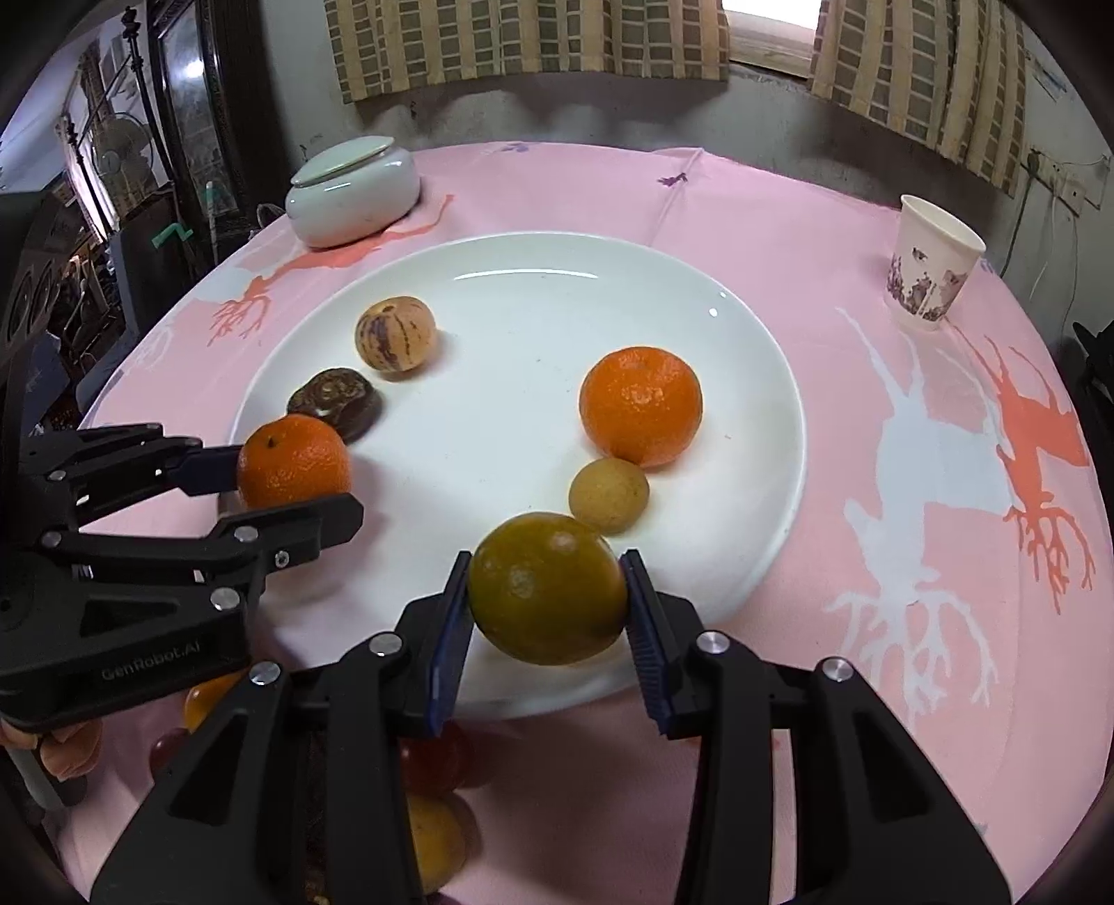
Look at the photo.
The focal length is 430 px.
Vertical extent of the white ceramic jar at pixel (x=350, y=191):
74 mm
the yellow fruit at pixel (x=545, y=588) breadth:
37 mm
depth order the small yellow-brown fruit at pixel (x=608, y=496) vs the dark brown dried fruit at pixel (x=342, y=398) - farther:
the dark brown dried fruit
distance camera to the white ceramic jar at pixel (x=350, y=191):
294 mm
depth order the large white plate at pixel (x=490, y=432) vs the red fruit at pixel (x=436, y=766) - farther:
the large white plate
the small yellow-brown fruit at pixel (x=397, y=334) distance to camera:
184 mm
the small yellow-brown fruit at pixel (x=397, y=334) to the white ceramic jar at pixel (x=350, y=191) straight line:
233 mm
